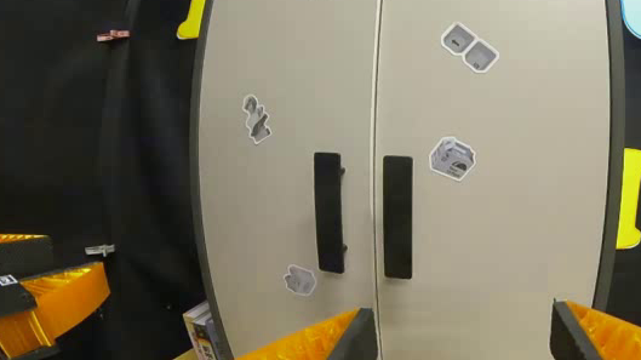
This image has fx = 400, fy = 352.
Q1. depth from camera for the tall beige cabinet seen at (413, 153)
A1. approx. 38 centimetres

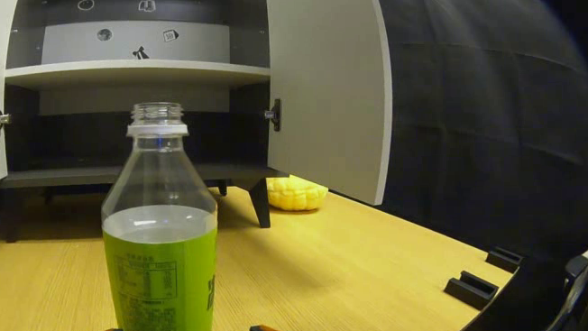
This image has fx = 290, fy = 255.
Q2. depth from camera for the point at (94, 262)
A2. approx. 32 centimetres

